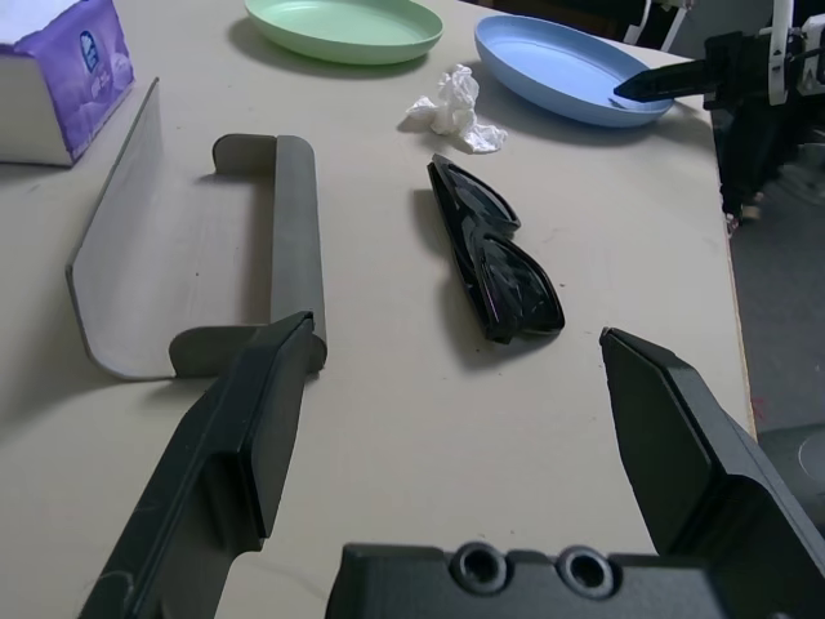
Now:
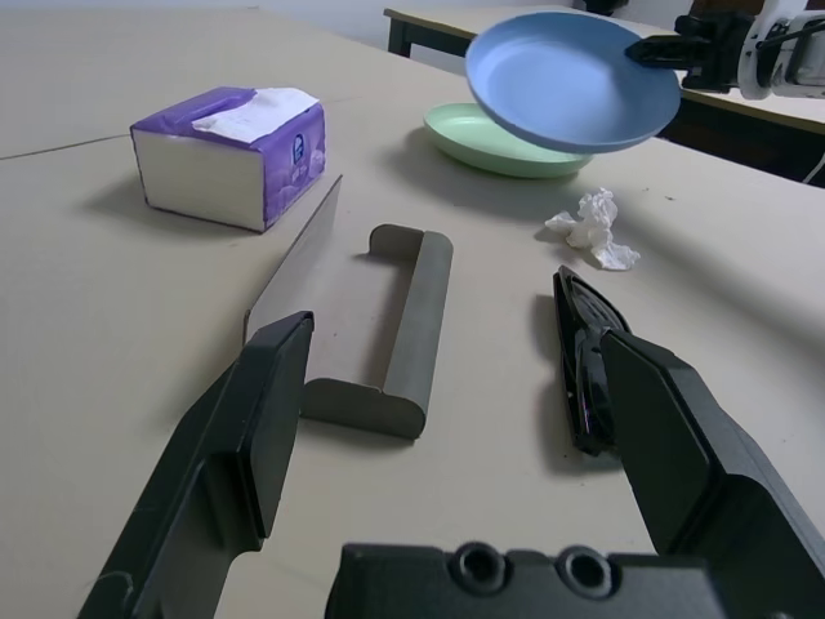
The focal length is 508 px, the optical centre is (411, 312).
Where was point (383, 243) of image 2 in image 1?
[230, 157]
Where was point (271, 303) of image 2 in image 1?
[101, 253]
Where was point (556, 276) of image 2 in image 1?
[431, 167]
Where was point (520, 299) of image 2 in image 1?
[397, 197]
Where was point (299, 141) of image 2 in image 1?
[88, 41]
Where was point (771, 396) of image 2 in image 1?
[646, 251]
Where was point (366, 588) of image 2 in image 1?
on the gripper
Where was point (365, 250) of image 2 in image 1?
[210, 170]
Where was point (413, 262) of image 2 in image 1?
[271, 175]
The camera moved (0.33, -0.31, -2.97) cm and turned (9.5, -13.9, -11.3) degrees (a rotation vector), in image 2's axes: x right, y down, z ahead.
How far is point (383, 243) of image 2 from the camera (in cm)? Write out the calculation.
Same point in image 1: (230, 157)
Lens distortion: small
Corrected for the turn = (230, 157) rotated by (-9.5, 13.9, 11.3) degrees = (386, 232)
Parallax in y = 232 - 243 = -11 px
Pixels from centre = 232 - 312 = -80 px
Depth = (focal length · move down - pixels from centre · move ahead) / parallax = (508 · (-0.31) - (-80) · (-2.97)) / (-11) = (-157.48 - 237.6) / (-11) = -395.08 / (-11) = 35.9 cm
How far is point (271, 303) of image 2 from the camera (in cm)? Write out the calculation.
Same point in image 1: (101, 253)
Lens distortion: small
Corrected for the turn = (101, 253) rotated by (-9.5, 13.9, 11.3) degrees = (260, 298)
Parallax in x = 260 - 271 = -11 px
Pixels from centre = 260 - 411 = -151 px
Depth = (focal length · move right - pixels from centre · move ahead) / parallax = (508 · 0.33 - (-151) · (-2.97)) / (-11) = (167.64 - 448.47) / (-11) = -280.83 / (-11) = 25.5 cm
